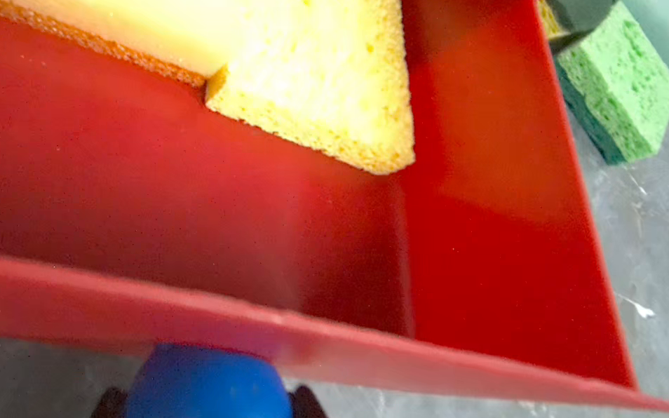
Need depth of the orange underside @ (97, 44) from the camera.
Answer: About 11.2 centimeters.
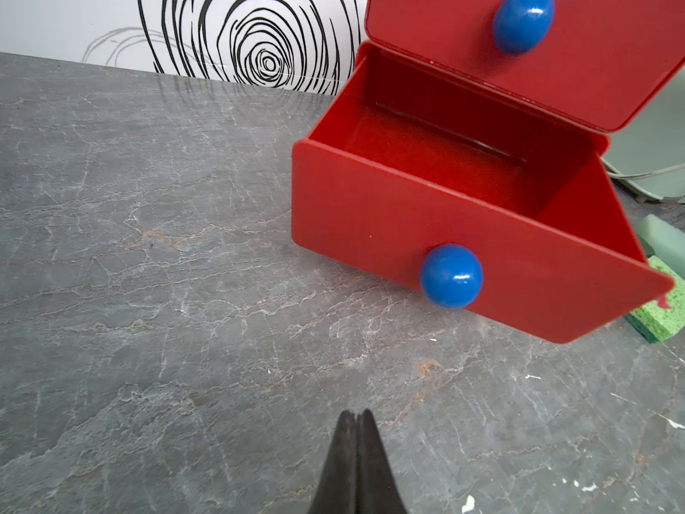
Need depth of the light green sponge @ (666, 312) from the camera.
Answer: About 29.4 centimeters.
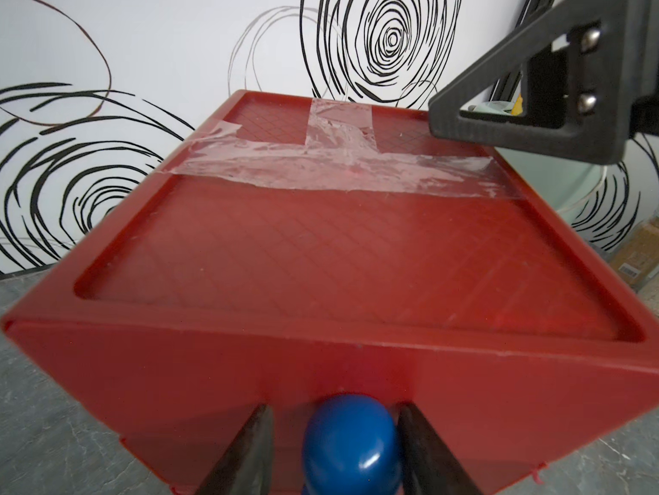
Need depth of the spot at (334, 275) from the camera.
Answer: About 9.6 centimeters.
